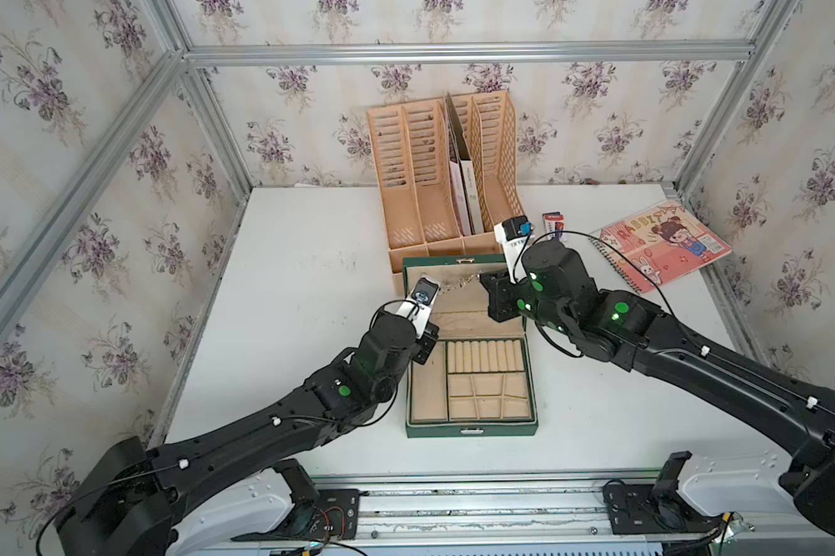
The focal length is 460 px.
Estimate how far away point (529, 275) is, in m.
0.56
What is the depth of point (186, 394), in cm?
89.4
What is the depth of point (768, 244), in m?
0.98
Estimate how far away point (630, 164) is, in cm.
124.1
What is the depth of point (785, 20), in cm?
90.8
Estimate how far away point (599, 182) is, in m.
1.25
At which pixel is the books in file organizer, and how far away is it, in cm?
(466, 171), 86.8 cm
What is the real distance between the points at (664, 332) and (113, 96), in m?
0.93
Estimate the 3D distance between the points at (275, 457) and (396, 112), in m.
0.73
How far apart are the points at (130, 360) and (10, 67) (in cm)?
50.3
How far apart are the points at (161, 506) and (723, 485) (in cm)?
61.8
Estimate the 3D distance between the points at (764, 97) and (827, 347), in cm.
52.0
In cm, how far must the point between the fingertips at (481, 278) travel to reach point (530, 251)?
18.8
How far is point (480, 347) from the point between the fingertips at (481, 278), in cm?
19.4
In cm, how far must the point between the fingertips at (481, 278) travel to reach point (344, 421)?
30.3
